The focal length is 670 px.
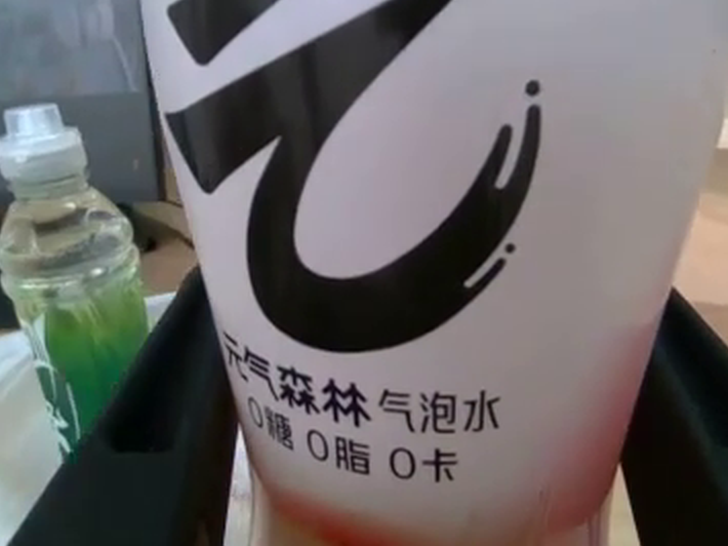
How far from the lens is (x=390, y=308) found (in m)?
0.066

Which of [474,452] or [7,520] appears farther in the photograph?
[7,520]

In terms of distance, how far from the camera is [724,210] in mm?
507

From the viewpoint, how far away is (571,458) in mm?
79

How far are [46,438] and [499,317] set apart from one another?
405mm

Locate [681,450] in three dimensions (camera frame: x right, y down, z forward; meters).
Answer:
(0.038, 0.021, 0.080)

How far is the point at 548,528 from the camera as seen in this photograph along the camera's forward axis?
0.276ft

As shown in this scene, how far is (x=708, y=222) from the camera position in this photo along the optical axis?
517 millimetres

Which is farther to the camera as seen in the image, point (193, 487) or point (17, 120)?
point (17, 120)

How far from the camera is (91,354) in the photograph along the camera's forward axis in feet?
1.094

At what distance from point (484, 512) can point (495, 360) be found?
0.071 feet

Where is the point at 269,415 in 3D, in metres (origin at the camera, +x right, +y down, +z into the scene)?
(-0.011, 0.017, 0.080)

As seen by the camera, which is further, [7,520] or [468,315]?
[7,520]

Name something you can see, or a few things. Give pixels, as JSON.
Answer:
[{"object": "bottle", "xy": [433, 214]}]

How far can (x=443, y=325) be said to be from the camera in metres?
0.067

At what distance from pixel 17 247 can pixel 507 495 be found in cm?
29.0

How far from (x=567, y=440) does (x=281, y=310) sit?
1.43 inches

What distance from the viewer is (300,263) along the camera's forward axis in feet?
0.222
